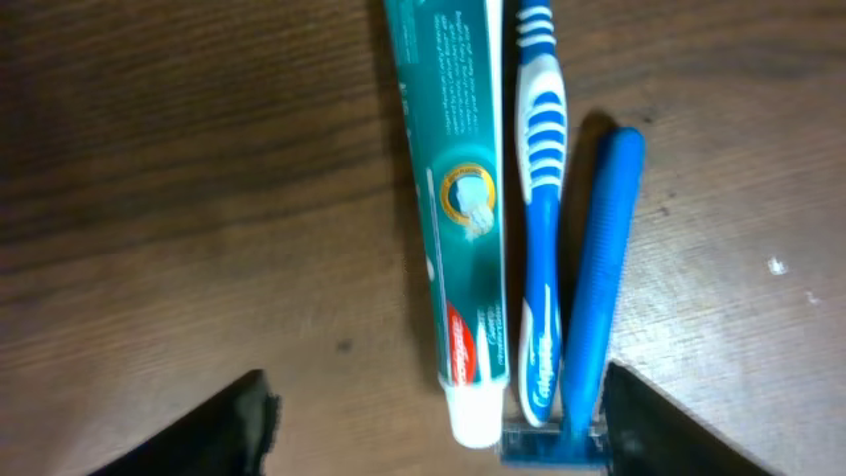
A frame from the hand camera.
The green toothpaste tube lies roughly 87 mm from the fingertips.
Straight-line range from the fingertips to the toothbrush at pixel (x=542, y=101): 80 mm.
